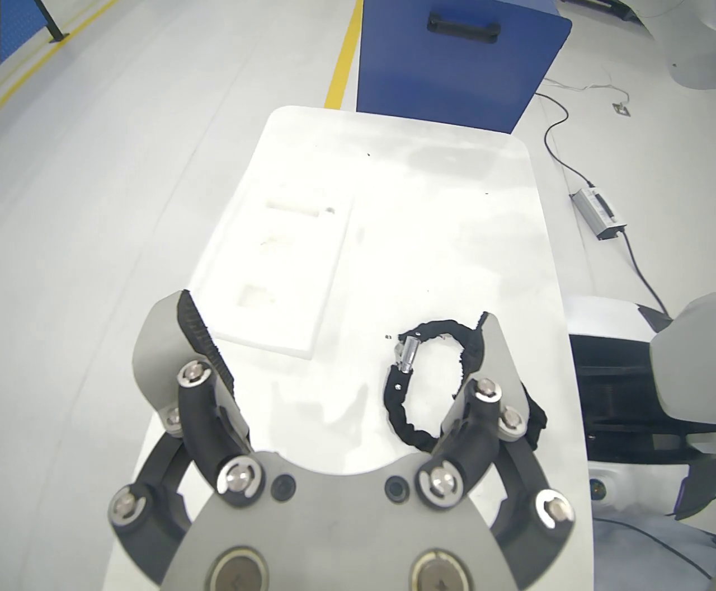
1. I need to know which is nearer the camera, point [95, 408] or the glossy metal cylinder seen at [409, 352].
the glossy metal cylinder seen at [409, 352]
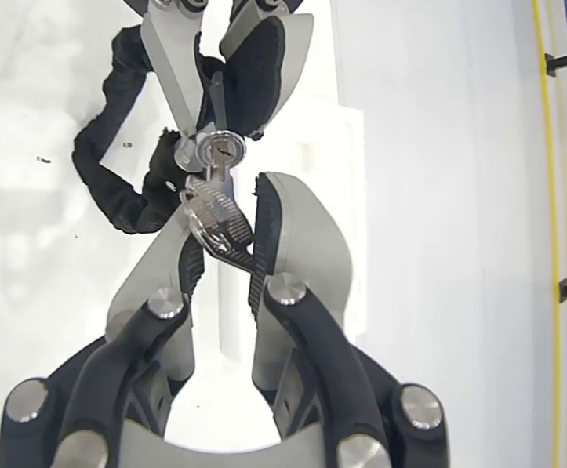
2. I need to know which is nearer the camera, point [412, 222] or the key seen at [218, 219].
the key seen at [218, 219]
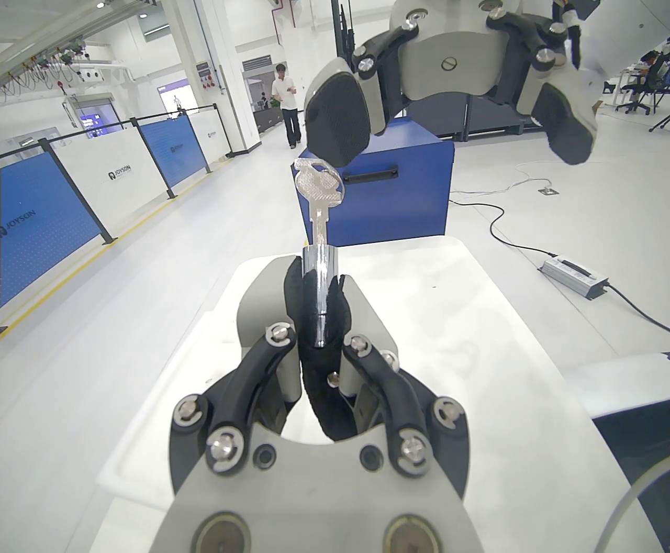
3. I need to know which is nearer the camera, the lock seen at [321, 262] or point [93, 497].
the lock seen at [321, 262]
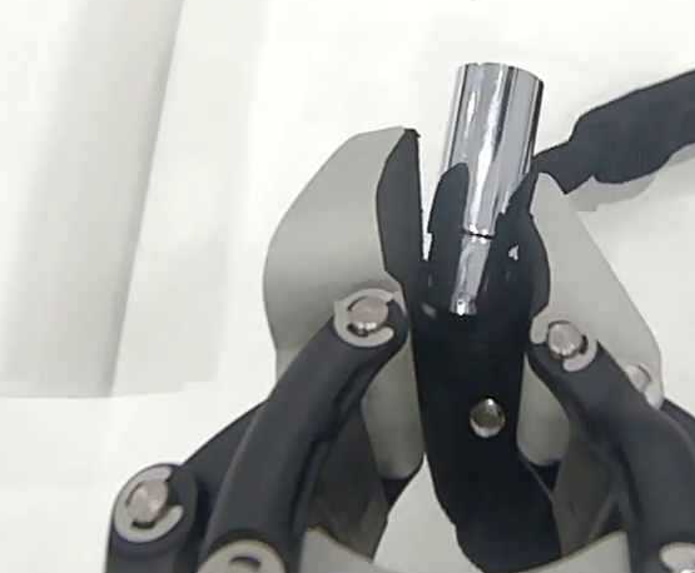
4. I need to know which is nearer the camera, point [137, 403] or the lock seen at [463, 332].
the lock seen at [463, 332]
